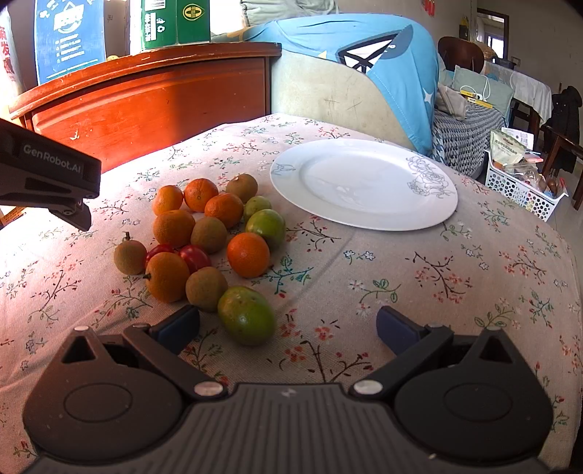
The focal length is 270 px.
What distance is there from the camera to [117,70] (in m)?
0.270

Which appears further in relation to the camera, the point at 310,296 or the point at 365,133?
the point at 365,133

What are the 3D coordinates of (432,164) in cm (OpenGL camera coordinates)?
(18.1, 10.0, -29.5)

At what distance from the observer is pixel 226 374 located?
0.411 feet

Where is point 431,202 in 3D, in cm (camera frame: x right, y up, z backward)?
(14.3, 4.2, -24.0)

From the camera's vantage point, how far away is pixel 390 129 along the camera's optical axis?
37.1 centimetres

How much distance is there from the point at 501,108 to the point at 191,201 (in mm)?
1861

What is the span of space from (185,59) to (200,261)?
358 mm

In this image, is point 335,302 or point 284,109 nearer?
point 335,302

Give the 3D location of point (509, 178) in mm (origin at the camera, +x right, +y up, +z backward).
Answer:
(933, 278, -827)

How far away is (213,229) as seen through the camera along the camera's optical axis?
195 mm

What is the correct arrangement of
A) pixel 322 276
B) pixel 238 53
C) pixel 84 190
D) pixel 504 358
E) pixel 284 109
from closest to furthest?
pixel 504 358, pixel 84 190, pixel 322 276, pixel 238 53, pixel 284 109

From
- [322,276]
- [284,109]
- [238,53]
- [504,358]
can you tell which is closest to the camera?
[504,358]

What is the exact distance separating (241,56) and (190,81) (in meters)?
0.106

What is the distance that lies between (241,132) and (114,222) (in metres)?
0.271

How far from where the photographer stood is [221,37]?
21.58 inches

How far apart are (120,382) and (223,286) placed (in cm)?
10.5

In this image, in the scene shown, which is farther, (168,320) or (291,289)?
(291,289)

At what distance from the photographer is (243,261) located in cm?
17.1

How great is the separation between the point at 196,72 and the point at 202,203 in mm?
294

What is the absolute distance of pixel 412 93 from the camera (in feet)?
1.040

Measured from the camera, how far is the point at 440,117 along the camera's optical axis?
1.572 feet

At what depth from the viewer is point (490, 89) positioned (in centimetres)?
112.6
